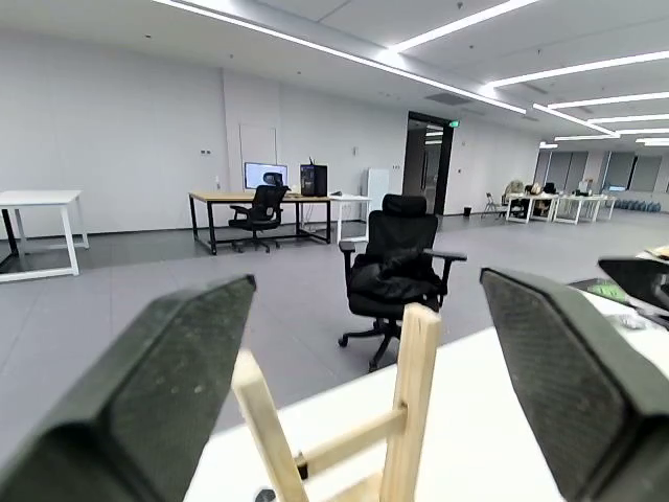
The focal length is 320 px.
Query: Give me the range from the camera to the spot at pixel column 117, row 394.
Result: The camera sees the spot at pixel column 117, row 394 at a depth of 5.0 cm.
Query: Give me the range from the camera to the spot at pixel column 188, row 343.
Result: The camera sees the spot at pixel column 188, row 343 at a depth of 6.7 cm.
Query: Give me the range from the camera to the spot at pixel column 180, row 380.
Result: The camera sees the spot at pixel column 180, row 380 at a depth of 6.4 cm.
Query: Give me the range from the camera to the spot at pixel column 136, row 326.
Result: The camera sees the spot at pixel column 136, row 326 at a depth of 6.2 cm.
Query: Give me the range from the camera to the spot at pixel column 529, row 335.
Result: The camera sees the spot at pixel column 529, row 335 at a depth of 7.3 cm.
